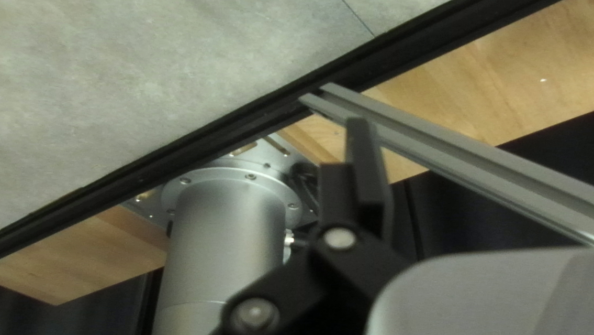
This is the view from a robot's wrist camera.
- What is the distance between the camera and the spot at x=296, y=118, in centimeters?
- about 38.1 cm
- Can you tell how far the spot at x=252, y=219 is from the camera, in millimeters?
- about 456 mm
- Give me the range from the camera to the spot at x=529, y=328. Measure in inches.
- about 2.9 in
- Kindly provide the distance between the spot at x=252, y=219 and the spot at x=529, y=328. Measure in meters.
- about 0.389 m
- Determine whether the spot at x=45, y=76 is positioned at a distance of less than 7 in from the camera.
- no
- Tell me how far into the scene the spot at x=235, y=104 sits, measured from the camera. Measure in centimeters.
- about 40.2 cm
